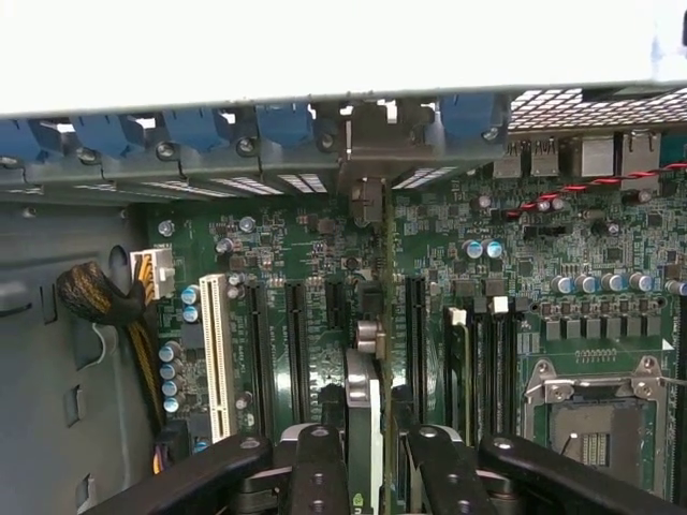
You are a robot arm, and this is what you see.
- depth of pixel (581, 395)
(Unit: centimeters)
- Estimated at 22.2 centimeters.
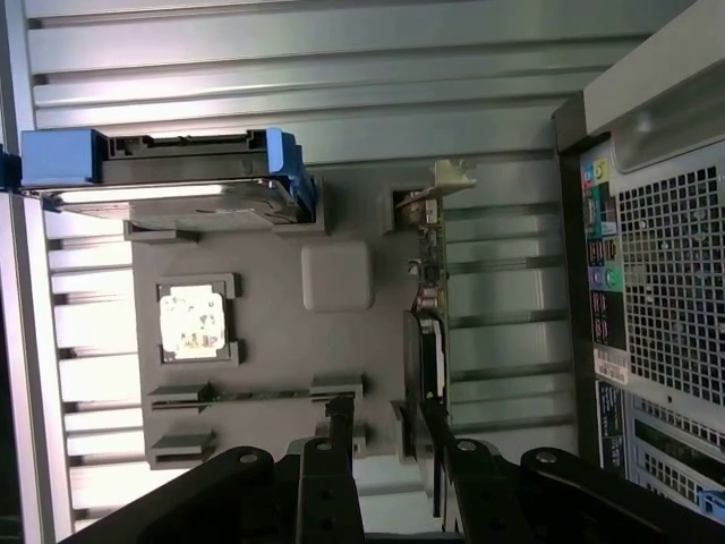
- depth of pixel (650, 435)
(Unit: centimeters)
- Estimated at 28.4 centimeters.
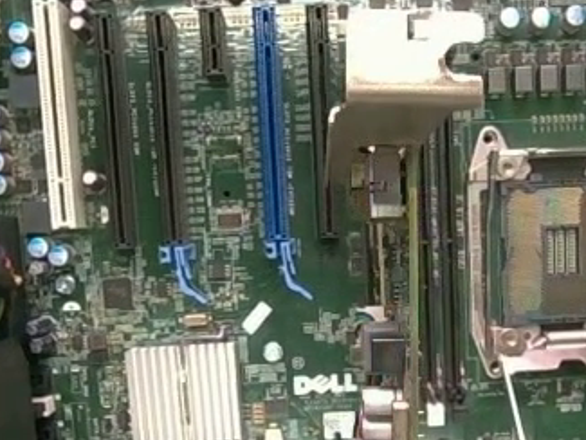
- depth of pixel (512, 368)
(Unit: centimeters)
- Estimated at 27.5 centimeters.
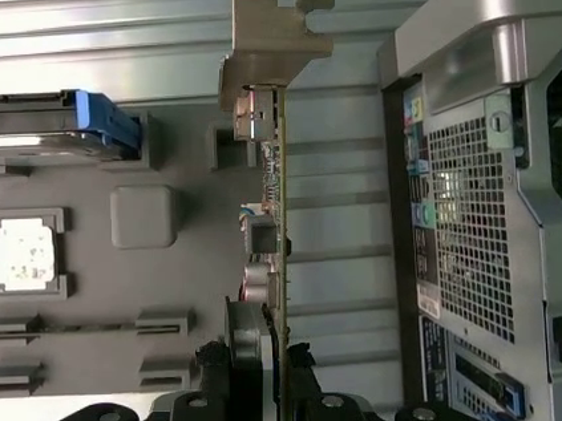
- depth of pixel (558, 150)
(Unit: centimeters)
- Estimated at 38.6 centimeters.
